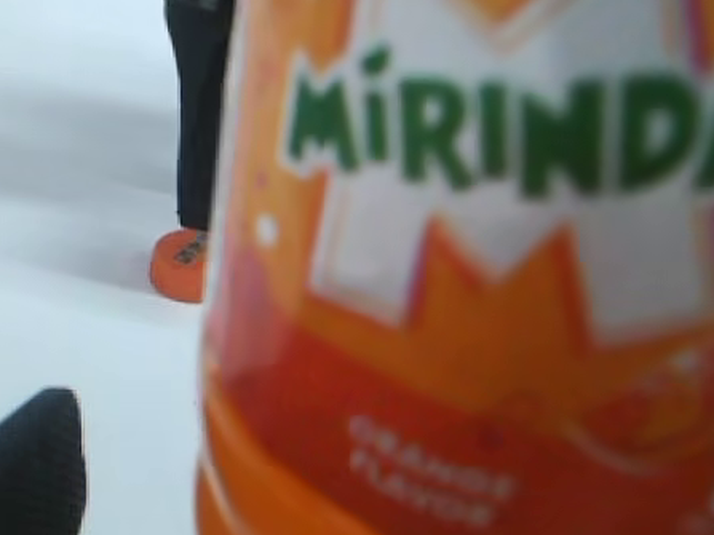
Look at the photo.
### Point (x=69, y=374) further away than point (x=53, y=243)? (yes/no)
No

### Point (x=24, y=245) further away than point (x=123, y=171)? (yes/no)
No

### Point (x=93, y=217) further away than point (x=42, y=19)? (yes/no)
No

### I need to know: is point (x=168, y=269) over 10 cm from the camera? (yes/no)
Yes

